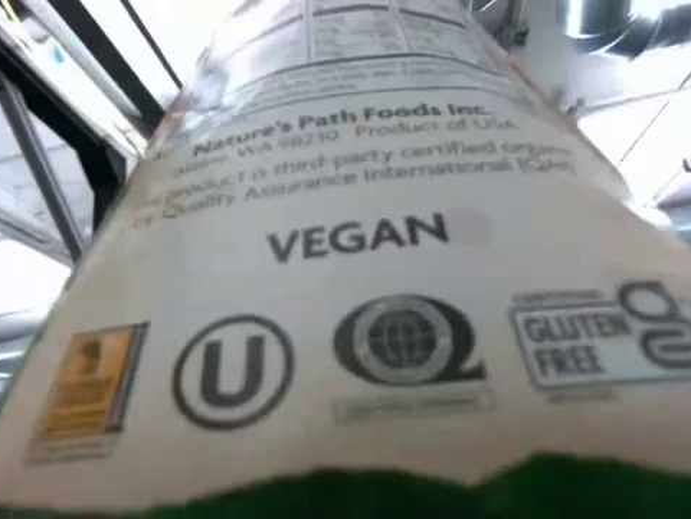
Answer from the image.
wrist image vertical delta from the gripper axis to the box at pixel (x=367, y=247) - up 3.5 cm
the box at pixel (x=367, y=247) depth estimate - 6.4 cm
